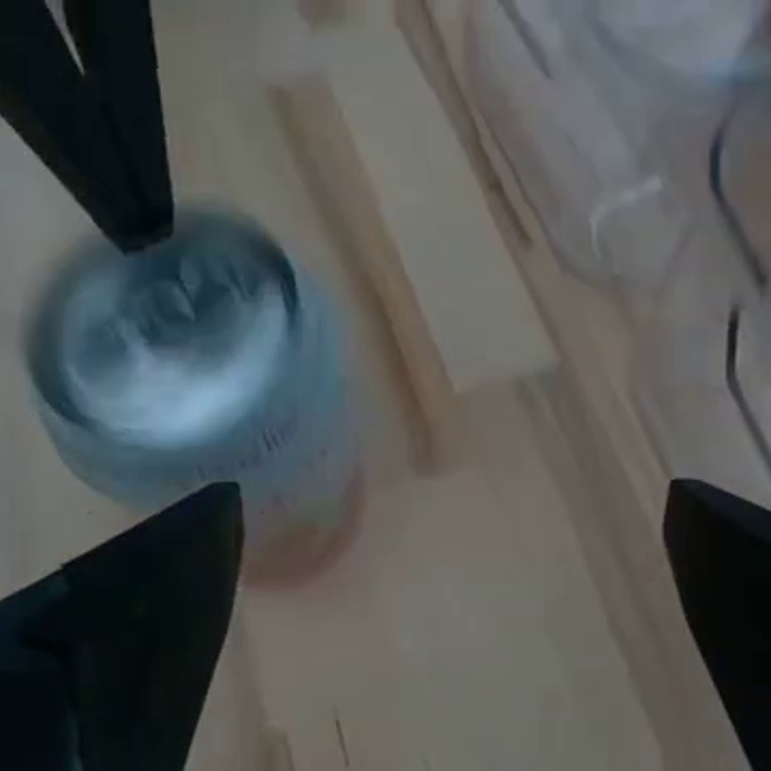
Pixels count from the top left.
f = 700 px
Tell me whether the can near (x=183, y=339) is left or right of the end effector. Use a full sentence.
To reach the can near (x=183, y=339), the hand has to go left.

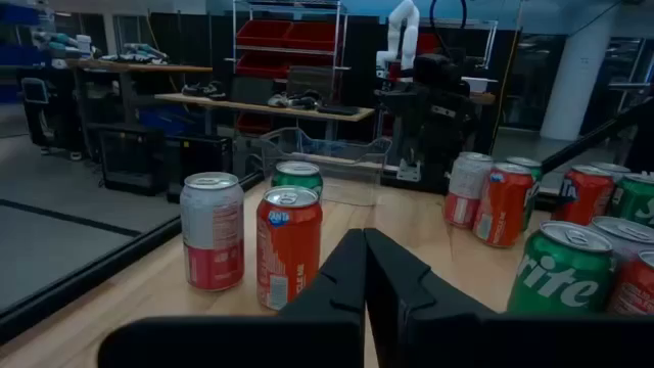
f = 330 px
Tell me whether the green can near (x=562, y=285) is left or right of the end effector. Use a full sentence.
To reach the green can near (x=562, y=285), the hand has to go right.

